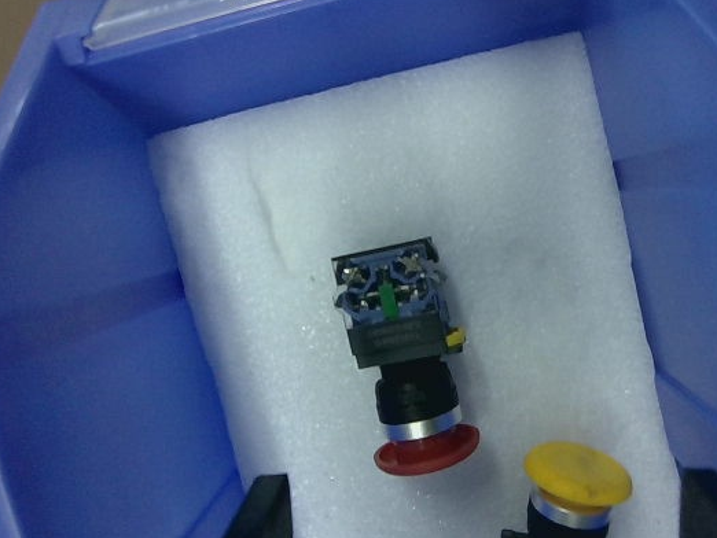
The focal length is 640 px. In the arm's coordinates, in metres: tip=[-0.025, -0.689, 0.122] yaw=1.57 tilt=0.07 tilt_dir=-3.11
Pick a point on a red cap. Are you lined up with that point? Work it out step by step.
Red cap: pixel (437, 452)
Going straight down, the gripper lands at: (465, 395)
Error right in the picture ~ -0.011 m
Error up in the picture ~ -0.011 m
Picture right, in the arm's axes = (cos(yaw), sin(yaw)) = (cos(1.57), sin(1.57)) = (0.001, 1.000)
Picture up, in the arm's axes = (-sin(yaw), cos(yaw)) = (-1.000, 0.001)
Move = error right * picture right + error up * picture up = -0.011 * (0.001, 1.000) + (-0.011) * (-1.000, 0.001) = (0.011, -0.011) m
Goal = tip + move = (-0.025, -0.689) + (0.011, -0.011) = (-0.014, -0.700) m
Distance to move = sqrt(0.011**2 + (-0.011)**2) = 0.016 m
Lined up (within 0.02 m)? 0.016 < 0.02, so yes
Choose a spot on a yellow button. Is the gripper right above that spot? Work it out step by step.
Yellow button: pixel (578, 475)
Going straight down, the gripper lands at: (465, 395)
Error right in the picture ~ 0.038 m
Error up in the picture ~ -0.022 m
Picture right, in the arm's axes = (cos(yaw), sin(yaw)) = (cos(1.57), sin(1.57)) = (0.001, 1.000)
Picture up, in the arm's axes = (-sin(yaw), cos(yaw)) = (-1.000, 0.001)
Move = error right * picture right + error up * picture up = 0.038 * (0.001, 1.000) + (-0.022) * (-1.000, 0.001) = (0.022, 0.038) m
Goal = tip + move = (-0.025, -0.689) + (0.022, 0.038) = (-0.003, -0.651) m
Distance to move = sqrt(0.022**2 + 0.038**2) = 0.044 m
Lined up (within 0.02 m)? 0.044 >= 0.02, so no
